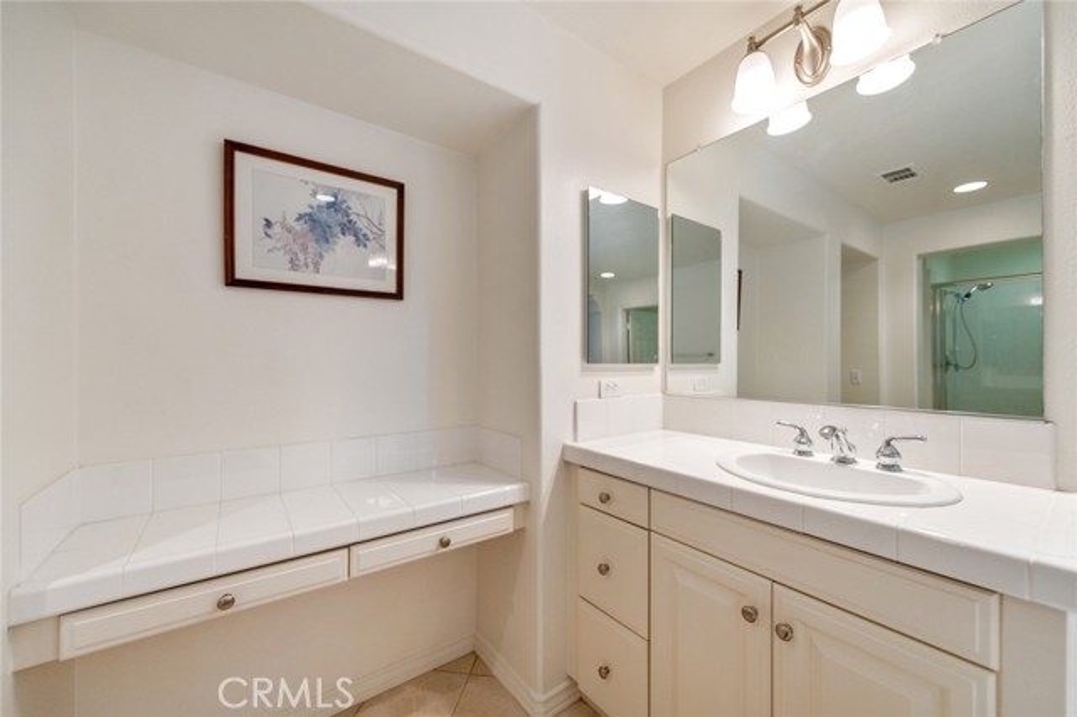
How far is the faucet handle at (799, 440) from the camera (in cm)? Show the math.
Opposite edges: (776, 421), (813, 455)
Real size ~ 15.3 cm
Size in the image = sqrt((813 - 776)**2 + (455 - 421)**2) = 50 px
Focal length ~ 420 px
Depth = focal length * real size / size in the image = 420 * 15.3 / 50 = 128.5 cm
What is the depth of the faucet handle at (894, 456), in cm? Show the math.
Opposite edges: (876, 467), (926, 438)
Real size ~ 14.9 cm
Size in the image = sqrt((926 - 876)**2 + (467 - 438)**2) = 58 px
Depth = focal length * real size / size in the image = 420 * 14.9 / 58 = 107.9 cm
